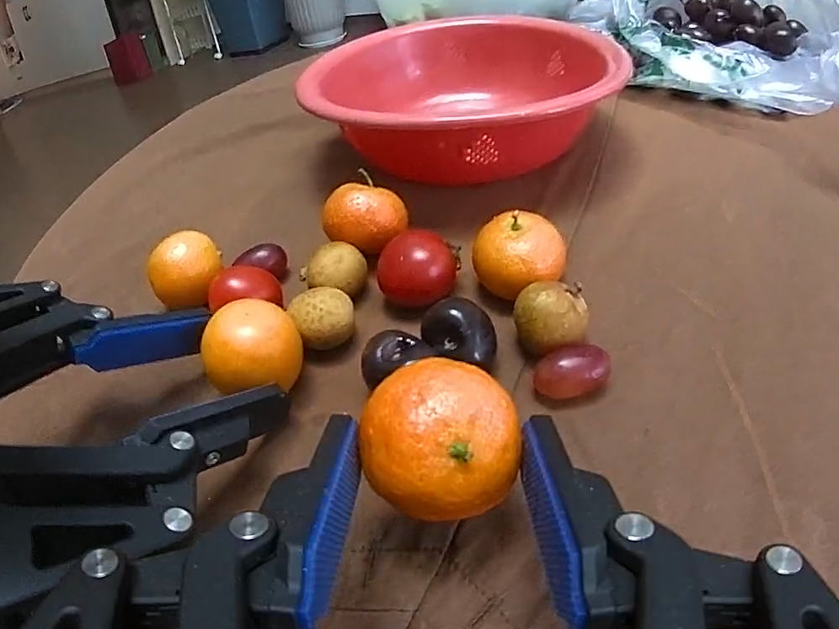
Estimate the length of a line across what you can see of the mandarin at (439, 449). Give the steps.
True size ≈ 3.8 cm
Edge pixels: (439, 358), (439, 520)
Size in pixels = 520 - 358 = 162 px
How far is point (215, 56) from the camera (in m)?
2.47
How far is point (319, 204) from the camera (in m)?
0.28
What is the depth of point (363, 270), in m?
0.22
